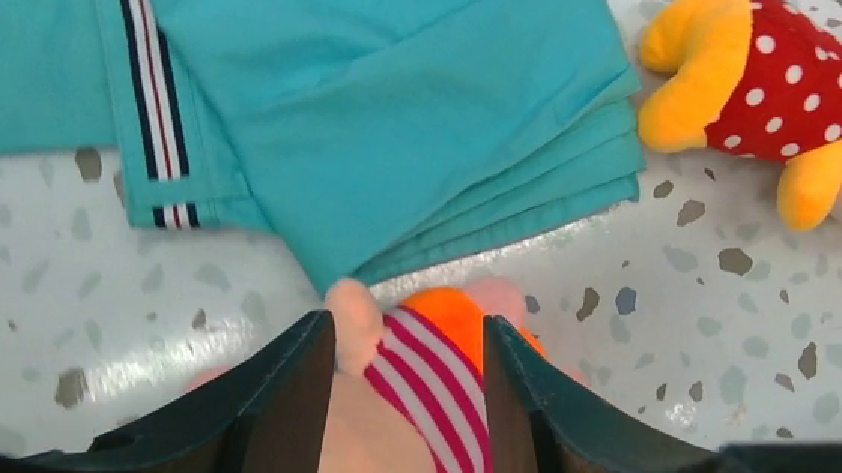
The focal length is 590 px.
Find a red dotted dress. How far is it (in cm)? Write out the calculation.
Position in the image: (796, 101)
Endpoints: (769, 160), (814, 24)
Apparent span = √((814 - 769)² + (160 - 24)²) = 143 px
Physical span ≈ 6.7 cm
Depth = focal length · physical span / apparent span = 590 · 6.7 / 143 = 27.6 cm
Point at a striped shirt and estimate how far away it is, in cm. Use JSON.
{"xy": [421, 374], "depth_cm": 23.7}
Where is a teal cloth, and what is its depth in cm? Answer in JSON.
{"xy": [402, 74], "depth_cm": 27.3}
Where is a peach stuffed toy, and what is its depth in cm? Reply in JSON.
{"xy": [766, 86], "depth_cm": 27.2}
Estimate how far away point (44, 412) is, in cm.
27.9
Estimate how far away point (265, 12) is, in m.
0.277
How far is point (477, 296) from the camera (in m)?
0.259
